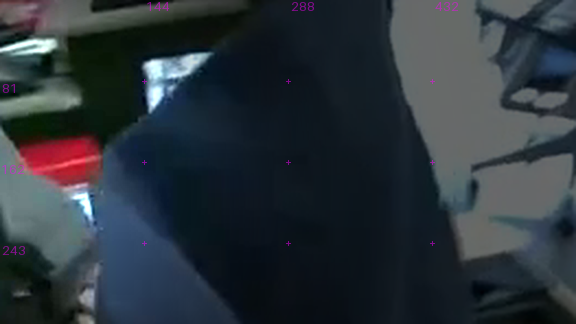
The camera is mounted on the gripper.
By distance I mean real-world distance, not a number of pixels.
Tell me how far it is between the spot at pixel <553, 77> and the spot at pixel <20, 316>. roughly 1874 mm
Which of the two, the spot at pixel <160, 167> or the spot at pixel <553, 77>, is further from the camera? the spot at pixel <553, 77>
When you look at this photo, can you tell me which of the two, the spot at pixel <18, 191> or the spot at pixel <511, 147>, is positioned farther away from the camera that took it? the spot at pixel <511, 147>
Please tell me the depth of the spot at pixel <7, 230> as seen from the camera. roughly 411 mm
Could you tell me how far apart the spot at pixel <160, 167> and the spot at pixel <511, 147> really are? roughly 2484 mm
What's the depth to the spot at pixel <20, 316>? roughly 431 mm
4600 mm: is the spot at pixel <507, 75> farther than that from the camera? no
